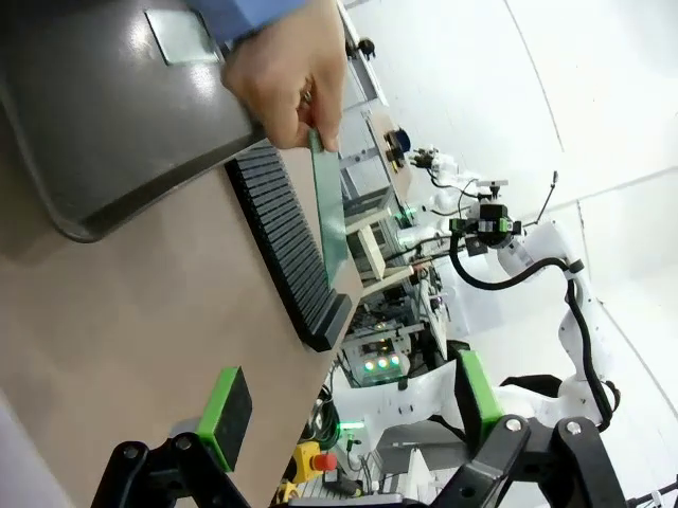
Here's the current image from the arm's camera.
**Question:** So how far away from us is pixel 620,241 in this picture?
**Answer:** Pixel 620,241 lies at roughly 381.0 cm from the camera.

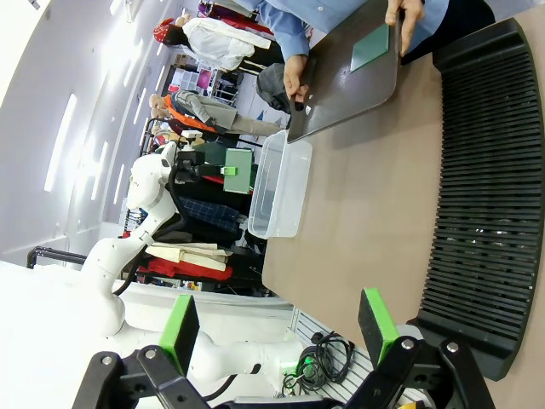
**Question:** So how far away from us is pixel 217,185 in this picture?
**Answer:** Pixel 217,185 lies at roughly 199.0 cm from the camera.

